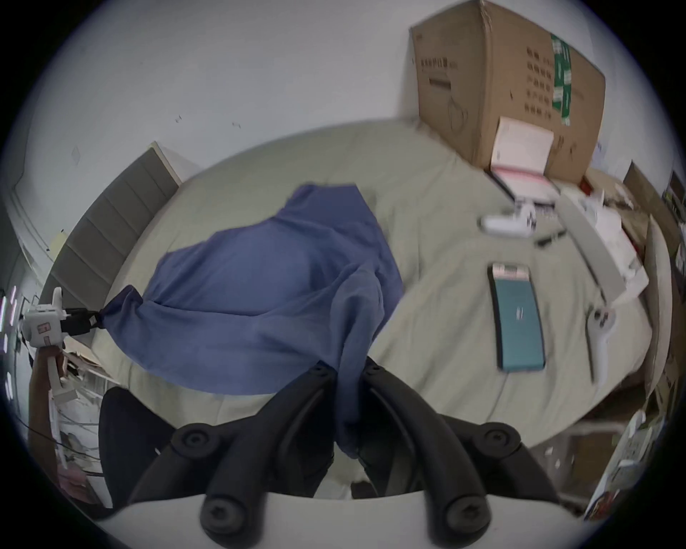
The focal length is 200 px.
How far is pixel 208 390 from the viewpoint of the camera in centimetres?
22.0

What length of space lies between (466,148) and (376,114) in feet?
1.890

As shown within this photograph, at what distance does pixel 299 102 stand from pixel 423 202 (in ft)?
2.809

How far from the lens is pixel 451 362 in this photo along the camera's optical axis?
20.4 cm

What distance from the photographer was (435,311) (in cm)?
24.5

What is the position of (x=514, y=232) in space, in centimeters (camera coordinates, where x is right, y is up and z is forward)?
(31.2, 7.8, 27.7)

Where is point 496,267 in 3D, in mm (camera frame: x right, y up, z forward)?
(237, 12, 256)

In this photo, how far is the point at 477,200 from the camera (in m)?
0.348

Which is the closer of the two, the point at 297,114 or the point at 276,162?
the point at 276,162

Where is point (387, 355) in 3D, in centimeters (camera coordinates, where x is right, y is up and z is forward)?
(5.4, -9.6, 22.7)

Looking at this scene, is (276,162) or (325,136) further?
(325,136)

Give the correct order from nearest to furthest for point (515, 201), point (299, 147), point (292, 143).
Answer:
point (515, 201) < point (299, 147) < point (292, 143)

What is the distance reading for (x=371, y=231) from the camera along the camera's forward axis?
0.313m

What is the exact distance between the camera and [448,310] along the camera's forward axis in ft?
0.794

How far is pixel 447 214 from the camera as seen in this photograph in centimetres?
33.7

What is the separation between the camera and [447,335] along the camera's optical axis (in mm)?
225

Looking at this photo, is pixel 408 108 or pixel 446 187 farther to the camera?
pixel 408 108

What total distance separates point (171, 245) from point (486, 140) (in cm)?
95.9

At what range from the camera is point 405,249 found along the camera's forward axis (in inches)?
12.17

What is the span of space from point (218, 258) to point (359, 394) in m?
0.384

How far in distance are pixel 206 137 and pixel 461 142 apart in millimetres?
1247

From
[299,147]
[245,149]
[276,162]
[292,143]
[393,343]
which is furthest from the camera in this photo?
[245,149]

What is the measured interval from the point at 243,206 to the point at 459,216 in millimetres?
523
